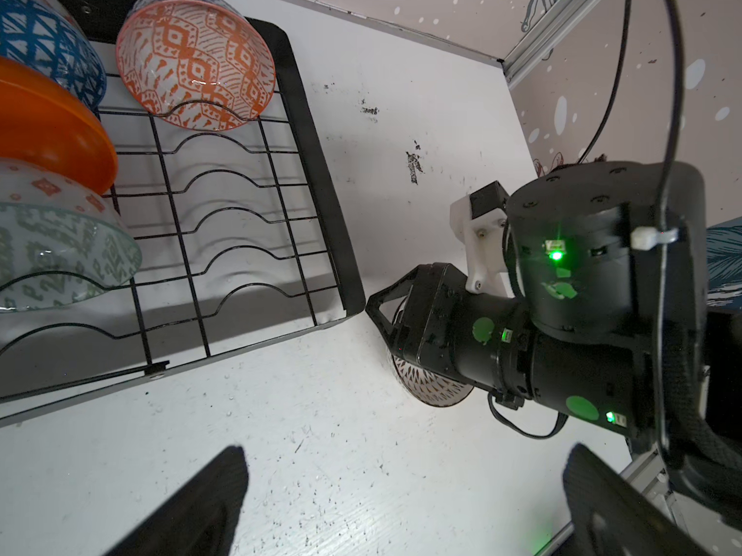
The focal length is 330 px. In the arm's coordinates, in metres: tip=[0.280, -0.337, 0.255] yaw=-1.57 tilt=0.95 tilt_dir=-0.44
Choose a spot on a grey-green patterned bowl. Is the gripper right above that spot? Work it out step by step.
Grey-green patterned bowl: pixel (28, 254)
Spot straight below the gripper: (259, 424)
Error right in the picture ≈ -0.149 m
Error up in the picture ≈ 0.091 m
Picture right, in the arm's axes = (cos(yaw), sin(yaw)) = (cos(-1.57), sin(-1.57)) = (0.001, -1.000)
Picture up, in the arm's axes = (-sin(yaw), cos(yaw)) = (1.000, 0.001)
Move = error right × picture right + error up × picture up = -0.149 × (0.001, -1.000) + 0.091 × (1.000, 0.001) = (0.091, 0.149) m
Target = tip + move = (0.280, -0.337) + (0.091, 0.149) = (0.371, -0.188) m
Distance to move = √(0.091² + 0.149²) = 0.175 m
Lined up (within 0.02 m)? 0.175 ≥ 0.02, so no
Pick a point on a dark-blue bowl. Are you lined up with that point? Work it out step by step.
Dark-blue bowl: pixel (12, 31)
Spot straight below the gripper: (259, 424)
Error right in the picture ≈ -0.186 m
Error up in the picture ≈ 0.216 m
Picture right, in the arm's axes = (cos(yaw), sin(yaw)) = (cos(-1.57), sin(-1.57)) = (0.001, -1.000)
Picture up, in the arm's axes = (-sin(yaw), cos(yaw)) = (1.000, 0.001)
Move = error right × picture right + error up × picture up = -0.186 × (0.001, -1.000) + 0.216 × (1.000, 0.001) = (0.216, 0.186) m
Target = tip + move = (0.280, -0.337) + (0.216, 0.186) = (0.496, -0.151) m
Distance to move = √(0.216² + 0.186²) = 0.285 m
Lined up (within 0.02 m)? 0.285 ≥ 0.02, so no
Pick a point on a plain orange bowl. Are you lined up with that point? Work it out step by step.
Plain orange bowl: pixel (12, 117)
Spot straight below the gripper: (259, 424)
Error right in the picture ≈ -0.175 m
Error up in the picture ≈ 0.166 m
Picture right, in the arm's axes = (cos(yaw), sin(yaw)) = (cos(-1.57), sin(-1.57)) = (0.001, -1.000)
Picture up, in the arm's axes = (-sin(yaw), cos(yaw)) = (1.000, 0.001)
Move = error right × picture right + error up × picture up = -0.175 × (0.001, -1.000) + 0.166 × (1.000, 0.001) = (0.166, 0.175) m
Target = tip + move = (0.280, -0.337) + (0.166, 0.175) = (0.446, -0.162) m
Distance to move = √(0.166² + 0.175²) = 0.241 m
Lined up (within 0.02 m)? 0.241 ≥ 0.02, so no
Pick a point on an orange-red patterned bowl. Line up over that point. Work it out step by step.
Orange-red patterned bowl: pixel (195, 61)
Spot straight below the gripper: (259, 424)
Error right in the picture ≈ -0.104 m
Error up in the picture ≈ 0.298 m
Picture right, in the arm's axes = (cos(yaw), sin(yaw)) = (cos(-1.57), sin(-1.57)) = (0.001, -1.000)
Picture up, in the arm's axes = (-sin(yaw), cos(yaw)) = (1.000, 0.001)
Move = error right × picture right + error up × picture up = -0.104 × (0.001, -1.000) + 0.298 × (1.000, 0.001) = (0.298, 0.104) m
Target = tip + move = (0.280, -0.337) + (0.298, 0.104) = (0.578, -0.233) m
Distance to move = √(0.298² + 0.104²) = 0.316 m
Lined up already (within 0.02 m)? 0.316 ≥ 0.02, so no
